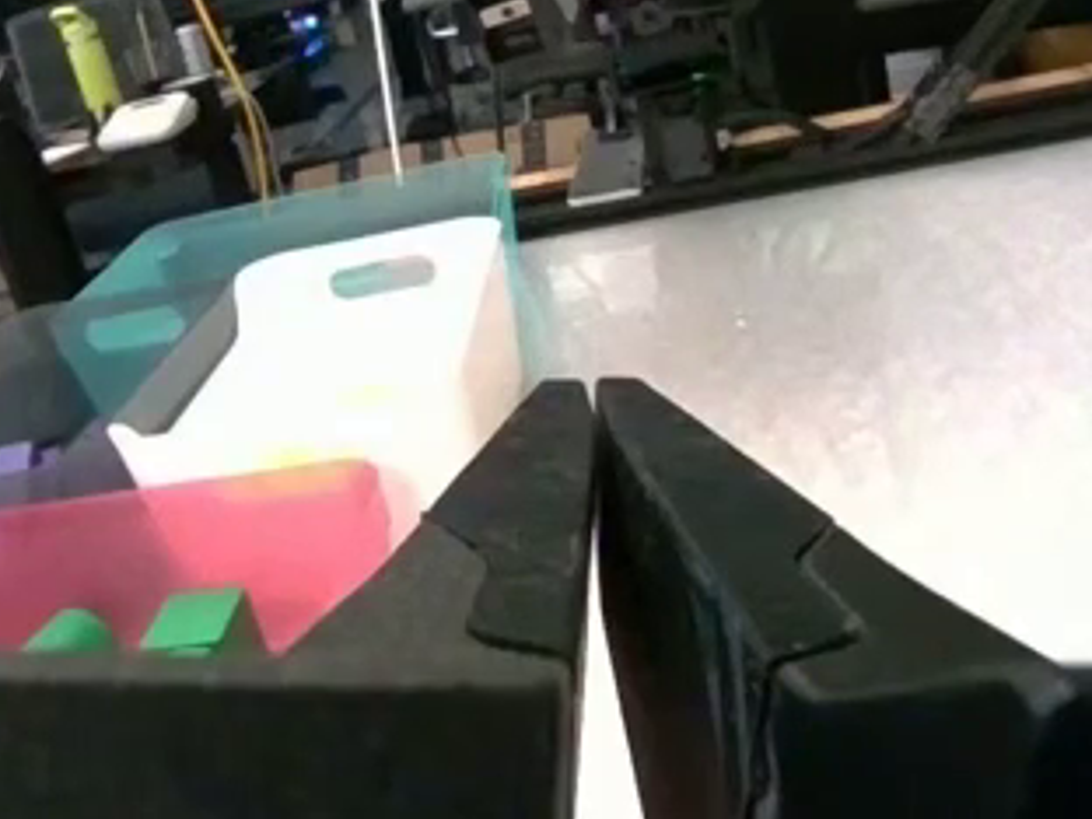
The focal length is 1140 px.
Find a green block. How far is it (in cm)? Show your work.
Pixel: (204, 628)
Edges: (150, 627), (252, 620)
Size in the image = sqrt((252 - 150)^2 + (627 - 620)^2) = 102 px
Real size ≈ 3.4 cm
Depth = focal length * real size / size in the image = 1140 * 3.4 / 102 = 38.0 cm
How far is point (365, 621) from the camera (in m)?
0.063
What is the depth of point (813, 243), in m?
0.640
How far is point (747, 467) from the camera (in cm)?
8.4
